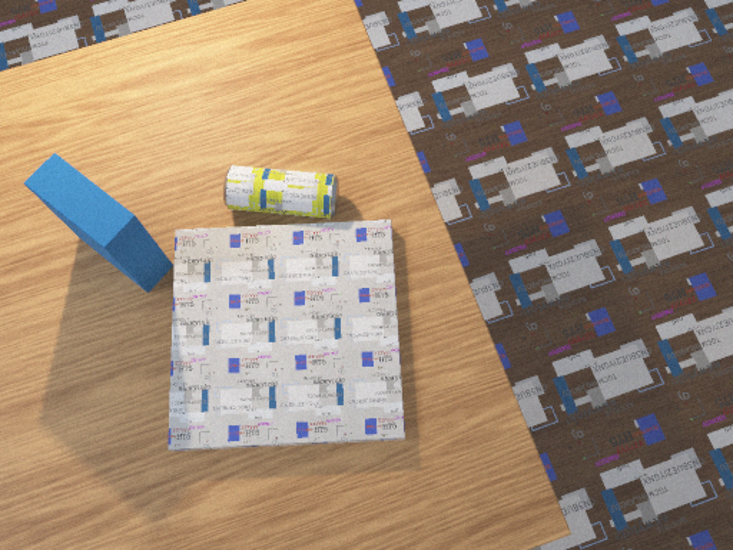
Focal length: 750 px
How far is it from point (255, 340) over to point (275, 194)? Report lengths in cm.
~17.3 cm
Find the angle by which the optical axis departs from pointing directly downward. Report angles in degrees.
~18 degrees
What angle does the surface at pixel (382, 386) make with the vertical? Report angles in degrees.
~90 degrees
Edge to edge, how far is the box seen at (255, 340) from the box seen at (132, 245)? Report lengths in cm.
~0.6 cm
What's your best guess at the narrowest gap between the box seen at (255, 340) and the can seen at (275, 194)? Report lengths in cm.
~0.5 cm
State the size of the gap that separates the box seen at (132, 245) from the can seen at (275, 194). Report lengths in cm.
~9.2 cm
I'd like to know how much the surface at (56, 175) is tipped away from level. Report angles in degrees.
~0 degrees
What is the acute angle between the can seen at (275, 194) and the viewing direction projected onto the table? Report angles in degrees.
~84 degrees
